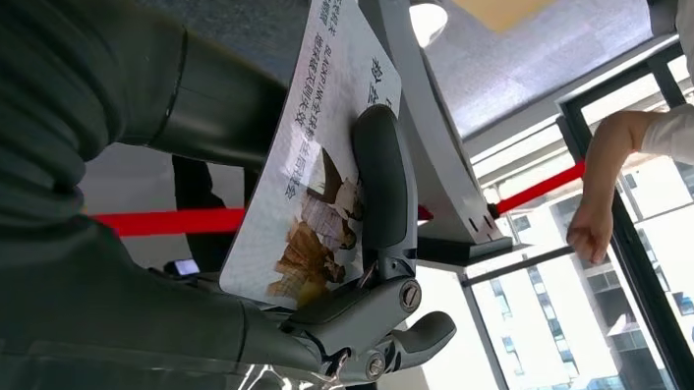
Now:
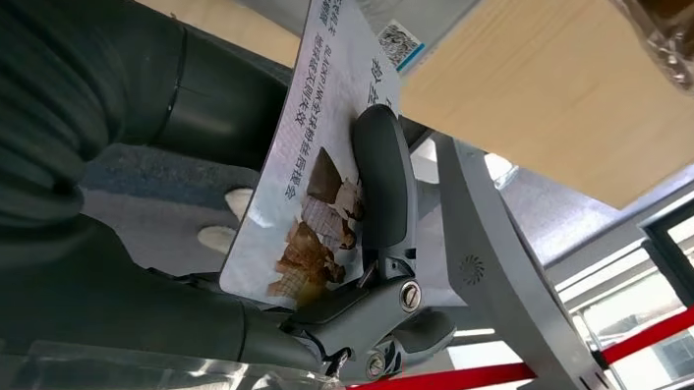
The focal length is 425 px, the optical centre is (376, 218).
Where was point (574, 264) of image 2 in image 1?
[492, 137]
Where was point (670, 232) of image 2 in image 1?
[584, 111]
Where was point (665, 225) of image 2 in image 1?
[580, 103]
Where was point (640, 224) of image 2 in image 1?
[558, 100]
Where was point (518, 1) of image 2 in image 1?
out of view
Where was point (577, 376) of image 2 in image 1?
[467, 217]
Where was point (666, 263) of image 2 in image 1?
[574, 140]
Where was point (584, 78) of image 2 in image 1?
out of view
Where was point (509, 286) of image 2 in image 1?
[417, 135]
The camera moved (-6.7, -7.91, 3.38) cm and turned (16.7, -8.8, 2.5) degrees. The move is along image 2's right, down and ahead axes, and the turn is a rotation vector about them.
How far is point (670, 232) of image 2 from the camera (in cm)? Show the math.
Same point in image 1: (584, 111)
Lens distortion: small
Corrected for the turn = (584, 111) rotated by (-16.7, 8.8, -2.5) degrees = (661, 223)
Disparity in x = 661 − 670 = -9 px, too small to triangulate
Depth ≈ 288.1 cm
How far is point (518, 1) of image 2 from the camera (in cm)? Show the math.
Same point in image 1: out of view, so can't triangulate
Depth ≈ 23.2 cm
